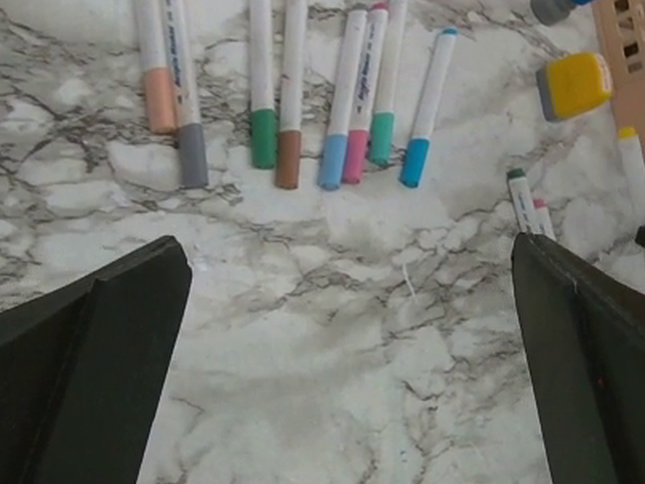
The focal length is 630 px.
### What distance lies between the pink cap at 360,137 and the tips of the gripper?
8.7 inches

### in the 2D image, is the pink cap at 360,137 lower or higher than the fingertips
higher

